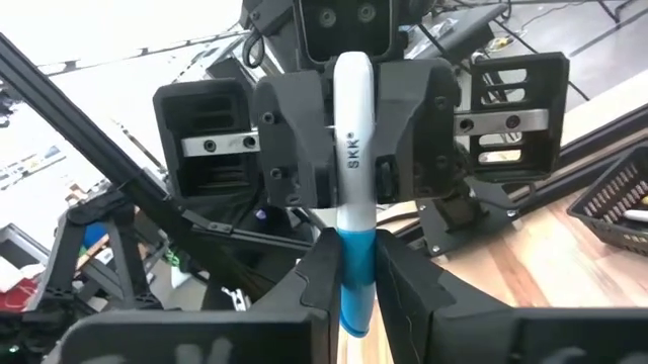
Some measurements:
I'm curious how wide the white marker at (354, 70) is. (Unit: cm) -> It measures about 1.1 centimeters.
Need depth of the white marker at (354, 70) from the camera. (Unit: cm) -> The camera is 9.5 centimeters from the white marker at (354, 70).
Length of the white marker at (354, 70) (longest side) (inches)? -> Approximately 3.4 inches.
